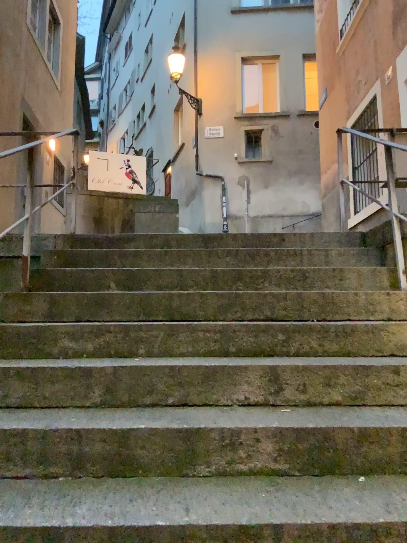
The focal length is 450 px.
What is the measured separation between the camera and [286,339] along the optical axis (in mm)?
2137

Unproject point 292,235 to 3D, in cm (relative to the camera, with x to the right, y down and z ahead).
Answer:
(68, -23, 339)

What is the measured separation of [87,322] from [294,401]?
1139 millimetres

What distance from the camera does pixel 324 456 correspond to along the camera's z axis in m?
1.49

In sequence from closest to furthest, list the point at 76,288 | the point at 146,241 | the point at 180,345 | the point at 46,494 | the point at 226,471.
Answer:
the point at 46,494, the point at 226,471, the point at 180,345, the point at 76,288, the point at 146,241

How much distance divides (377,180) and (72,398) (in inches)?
117

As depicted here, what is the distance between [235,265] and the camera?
3076 mm

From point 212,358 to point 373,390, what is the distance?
67cm

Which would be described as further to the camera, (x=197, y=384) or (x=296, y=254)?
(x=296, y=254)

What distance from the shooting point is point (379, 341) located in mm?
2100

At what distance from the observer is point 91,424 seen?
1523 millimetres

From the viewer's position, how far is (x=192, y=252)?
3.35 m

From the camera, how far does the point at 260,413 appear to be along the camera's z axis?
1.65m

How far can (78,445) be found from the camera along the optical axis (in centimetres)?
148

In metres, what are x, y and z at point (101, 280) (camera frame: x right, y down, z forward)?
(-0.64, 0.09, 2.85)

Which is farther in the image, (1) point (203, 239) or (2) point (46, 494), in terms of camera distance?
(1) point (203, 239)

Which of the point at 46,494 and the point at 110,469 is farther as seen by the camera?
the point at 110,469

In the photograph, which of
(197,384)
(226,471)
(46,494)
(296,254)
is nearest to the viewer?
(46,494)

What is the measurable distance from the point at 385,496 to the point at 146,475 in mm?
733

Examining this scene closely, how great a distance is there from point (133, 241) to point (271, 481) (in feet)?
8.08

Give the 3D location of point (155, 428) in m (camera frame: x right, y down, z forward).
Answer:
(-0.16, 0.55, 1.51)

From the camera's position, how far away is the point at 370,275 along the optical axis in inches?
115

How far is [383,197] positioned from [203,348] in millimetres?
2191
